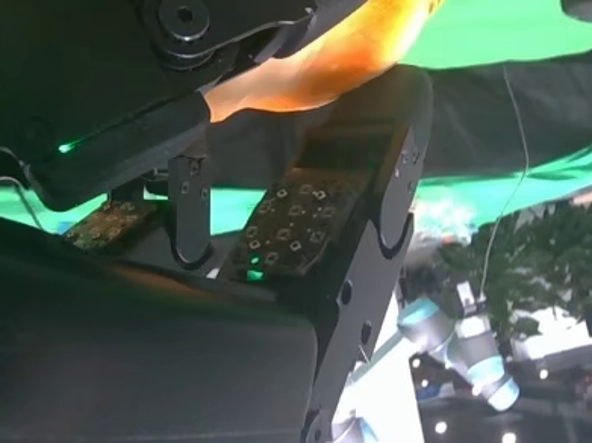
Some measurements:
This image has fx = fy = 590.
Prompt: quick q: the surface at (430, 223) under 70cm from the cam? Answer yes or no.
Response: No

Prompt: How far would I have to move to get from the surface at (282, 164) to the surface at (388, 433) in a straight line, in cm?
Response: 123.8cm

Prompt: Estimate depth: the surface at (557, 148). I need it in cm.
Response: 104.6cm

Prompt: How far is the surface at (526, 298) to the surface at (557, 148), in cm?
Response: 308.3cm

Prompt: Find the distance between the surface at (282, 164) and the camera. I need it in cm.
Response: 95.2cm

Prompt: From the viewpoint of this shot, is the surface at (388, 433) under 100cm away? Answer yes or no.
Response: No

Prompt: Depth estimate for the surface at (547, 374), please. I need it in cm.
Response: 482.8cm

